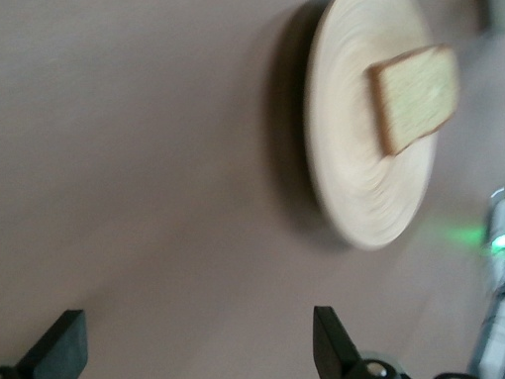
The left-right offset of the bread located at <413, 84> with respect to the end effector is 234 mm right.
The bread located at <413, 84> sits 456 mm from the camera.
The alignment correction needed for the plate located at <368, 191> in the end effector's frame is 170 mm right and 15 mm up.
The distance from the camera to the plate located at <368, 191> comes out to 429 mm.
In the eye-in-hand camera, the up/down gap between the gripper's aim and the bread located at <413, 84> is 139 mm up.
